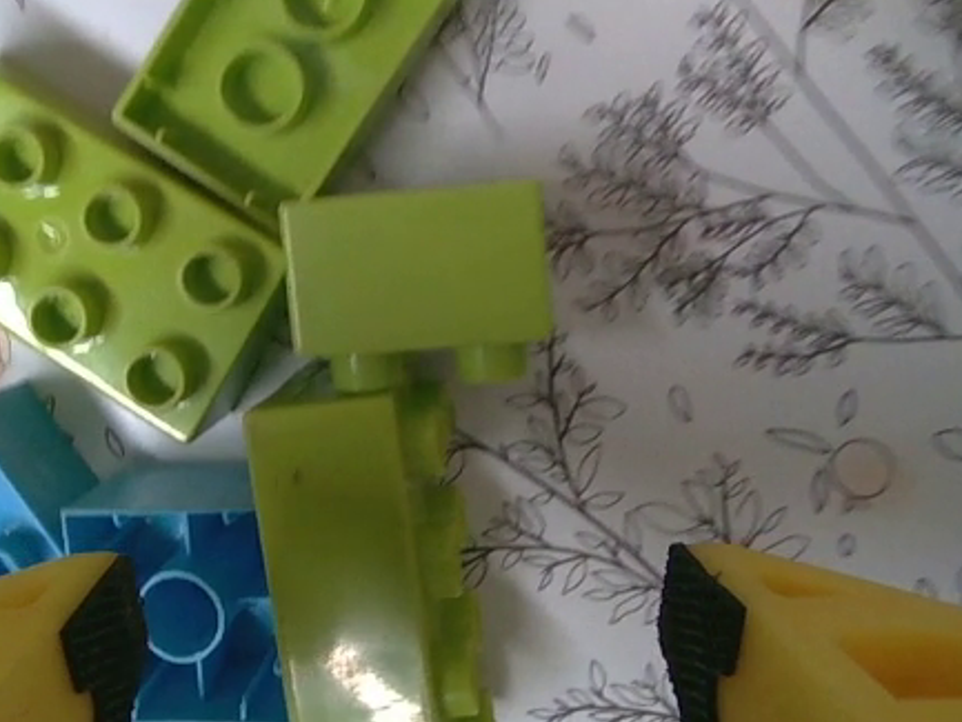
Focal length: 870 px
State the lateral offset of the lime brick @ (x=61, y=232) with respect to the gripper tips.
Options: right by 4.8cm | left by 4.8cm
left by 4.8cm

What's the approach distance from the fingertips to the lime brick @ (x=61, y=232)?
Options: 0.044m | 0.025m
0.044m

